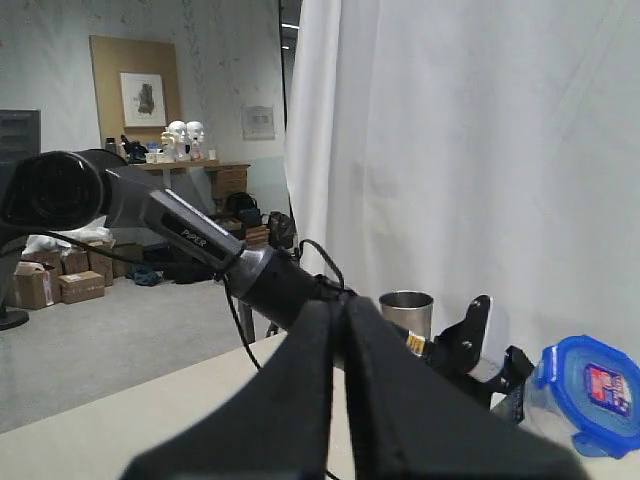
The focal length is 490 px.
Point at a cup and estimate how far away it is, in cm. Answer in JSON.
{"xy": [407, 309], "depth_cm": 72.7}
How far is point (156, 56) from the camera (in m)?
4.249
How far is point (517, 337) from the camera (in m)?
0.790
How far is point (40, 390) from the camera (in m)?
2.477
